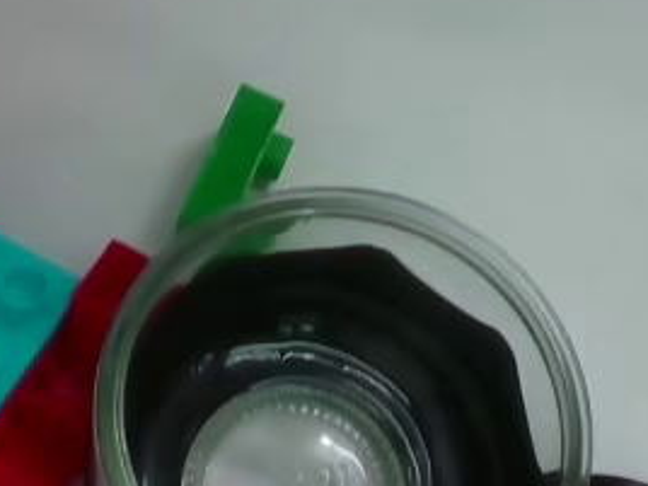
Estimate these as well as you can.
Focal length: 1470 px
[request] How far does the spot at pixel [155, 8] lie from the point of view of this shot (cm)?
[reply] 30.0
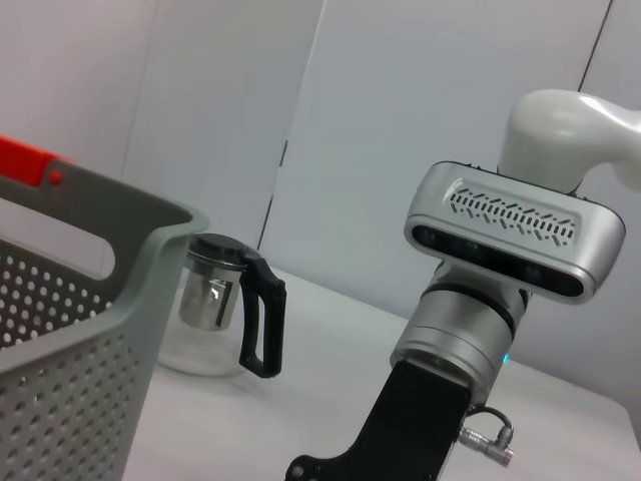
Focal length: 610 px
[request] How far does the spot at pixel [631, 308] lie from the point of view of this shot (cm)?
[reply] 85.0
